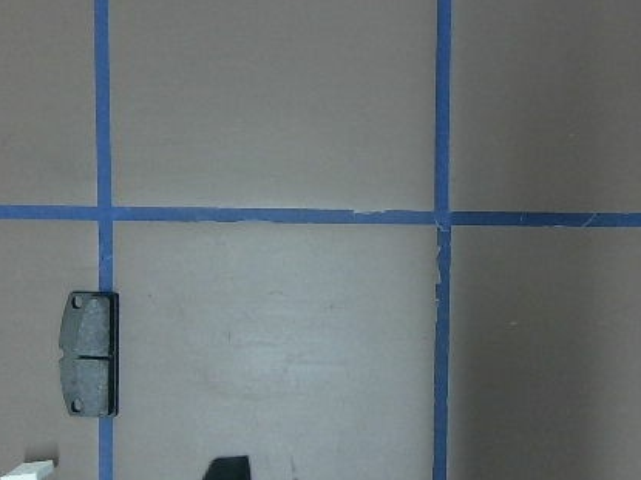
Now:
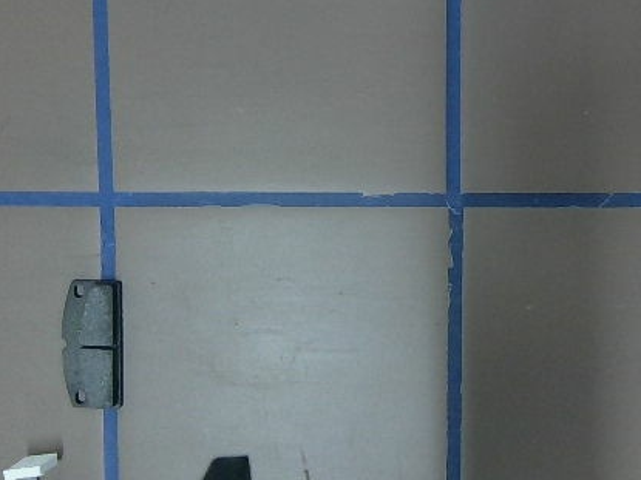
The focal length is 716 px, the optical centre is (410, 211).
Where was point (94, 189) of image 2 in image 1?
[93, 203]
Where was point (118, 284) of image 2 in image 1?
[115, 296]
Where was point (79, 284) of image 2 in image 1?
[77, 296]
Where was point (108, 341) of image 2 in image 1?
[105, 352]
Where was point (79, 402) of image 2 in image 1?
[75, 410]
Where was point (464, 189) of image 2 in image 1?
[452, 207]
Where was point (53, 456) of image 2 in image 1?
[49, 463]
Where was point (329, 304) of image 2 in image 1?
[320, 318]
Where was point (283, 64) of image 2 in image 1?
[278, 84]
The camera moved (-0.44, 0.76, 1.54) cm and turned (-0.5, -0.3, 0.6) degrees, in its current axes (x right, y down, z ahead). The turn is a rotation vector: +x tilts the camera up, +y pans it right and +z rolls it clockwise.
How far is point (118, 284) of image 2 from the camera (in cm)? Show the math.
Same point in image 1: (115, 296)
Lens distortion: small
With the camera's turn undone = (115, 296) rotated by (0.5, 0.3, -0.6) degrees = (121, 293)
Disparity in y = 293 − 284 = 9 px, too small to triangulate
Depth by eye ≈ 49.5 cm
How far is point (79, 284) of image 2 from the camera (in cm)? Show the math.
Same point in image 1: (77, 296)
Lens distortion: small
With the camera's turn undone = (77, 296) rotated by (0.5, 0.3, -0.6) degrees = (83, 293)
Disparity in y = 293 − 284 = 9 px, too small to triangulate
Depth by eye ≈ 49.4 cm
